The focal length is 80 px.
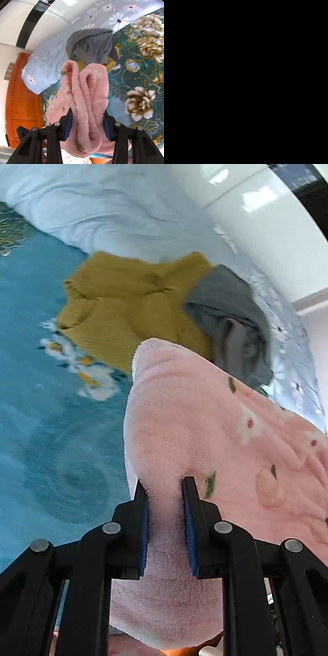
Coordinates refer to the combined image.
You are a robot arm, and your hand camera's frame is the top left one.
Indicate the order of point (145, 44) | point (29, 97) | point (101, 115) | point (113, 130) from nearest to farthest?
point (113, 130)
point (101, 115)
point (145, 44)
point (29, 97)

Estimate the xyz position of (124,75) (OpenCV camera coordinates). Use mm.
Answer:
(216, -37, 356)

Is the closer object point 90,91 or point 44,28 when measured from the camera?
point 90,91

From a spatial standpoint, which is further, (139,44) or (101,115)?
(139,44)

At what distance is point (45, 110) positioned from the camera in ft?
3.173

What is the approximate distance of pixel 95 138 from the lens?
8.4cm

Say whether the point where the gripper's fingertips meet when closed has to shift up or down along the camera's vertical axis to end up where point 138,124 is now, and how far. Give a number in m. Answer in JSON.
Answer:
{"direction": "down", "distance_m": 0.136}

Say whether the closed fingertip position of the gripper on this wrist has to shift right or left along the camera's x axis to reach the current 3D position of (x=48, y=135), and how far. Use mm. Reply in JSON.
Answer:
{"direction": "left", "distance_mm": 42}

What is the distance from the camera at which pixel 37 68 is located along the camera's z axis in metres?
0.875

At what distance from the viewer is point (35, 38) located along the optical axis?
4.387ft

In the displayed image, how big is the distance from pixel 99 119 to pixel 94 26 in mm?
708

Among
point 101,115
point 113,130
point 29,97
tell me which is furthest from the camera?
point 29,97

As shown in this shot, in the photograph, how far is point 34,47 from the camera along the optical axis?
1.526 m

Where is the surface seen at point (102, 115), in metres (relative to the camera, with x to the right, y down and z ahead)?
(0.027, 0.045, 0.097)

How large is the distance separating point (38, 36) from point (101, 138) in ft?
6.478

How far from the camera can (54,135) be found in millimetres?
58

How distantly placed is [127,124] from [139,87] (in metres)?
0.181

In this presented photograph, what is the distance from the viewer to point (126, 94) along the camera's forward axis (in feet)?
1.067

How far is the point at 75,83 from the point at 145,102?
1.056 ft

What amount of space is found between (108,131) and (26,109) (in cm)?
129.2

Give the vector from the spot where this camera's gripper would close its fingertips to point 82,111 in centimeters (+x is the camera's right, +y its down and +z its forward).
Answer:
(-0.7, -0.8, -3.2)

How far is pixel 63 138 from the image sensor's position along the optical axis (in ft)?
0.197

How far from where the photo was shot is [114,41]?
0.430 meters

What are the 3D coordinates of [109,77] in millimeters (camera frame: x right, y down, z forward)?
(155, -27, 417)

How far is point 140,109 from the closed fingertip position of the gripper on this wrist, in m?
0.287

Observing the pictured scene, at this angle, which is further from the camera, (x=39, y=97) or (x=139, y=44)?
(x=39, y=97)

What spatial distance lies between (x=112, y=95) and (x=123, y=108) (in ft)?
0.302
